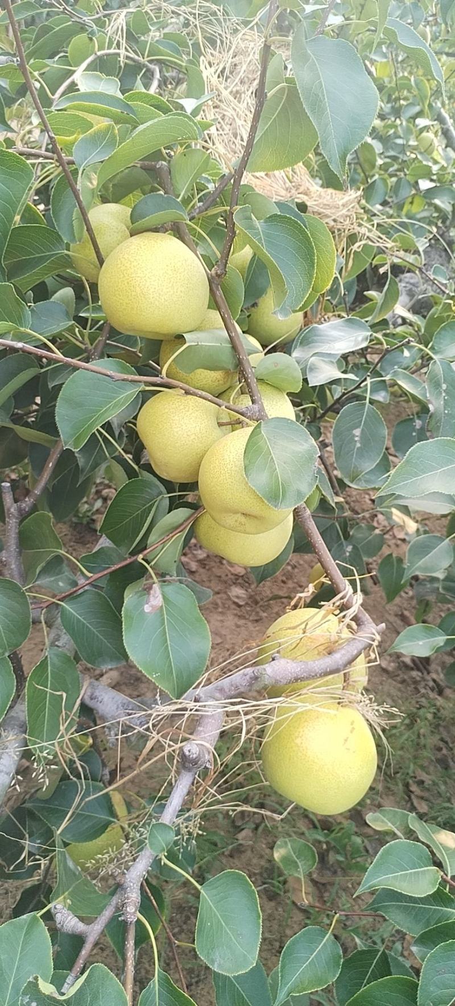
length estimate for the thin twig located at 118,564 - 16.4 cm
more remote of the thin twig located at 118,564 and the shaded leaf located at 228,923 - the thin twig
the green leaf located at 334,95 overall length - 9.8 cm
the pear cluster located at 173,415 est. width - 14.2 cm
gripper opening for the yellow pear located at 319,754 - 9.1 cm
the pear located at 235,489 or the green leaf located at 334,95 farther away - the pear
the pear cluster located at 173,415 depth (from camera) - 64.7 cm
